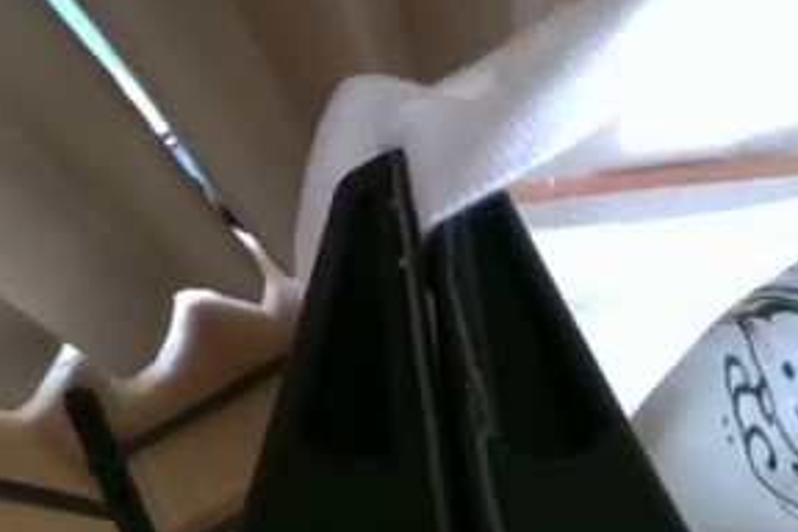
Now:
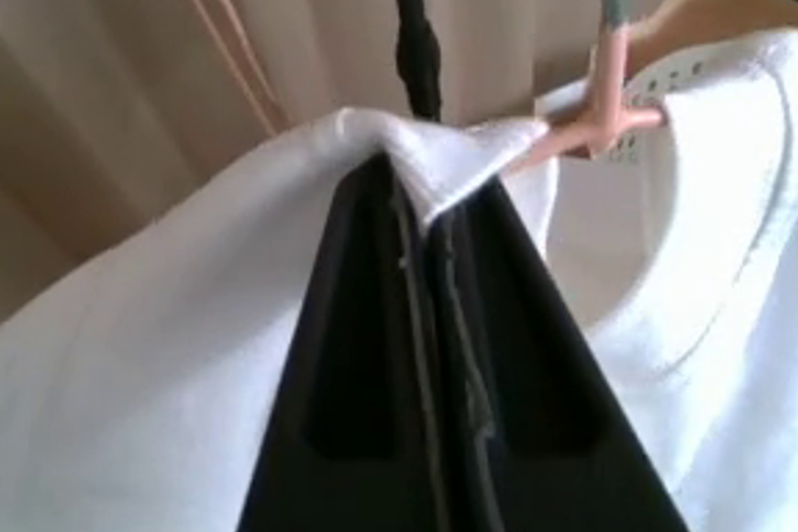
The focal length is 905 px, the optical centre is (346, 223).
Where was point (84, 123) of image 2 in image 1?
out of view
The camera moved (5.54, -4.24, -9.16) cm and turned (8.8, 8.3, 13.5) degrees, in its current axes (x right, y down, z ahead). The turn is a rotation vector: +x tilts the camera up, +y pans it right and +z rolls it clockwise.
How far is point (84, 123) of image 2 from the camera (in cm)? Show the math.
Same point in image 1: out of view, so can't triangulate
Estimated depth ≈ 80.8 cm
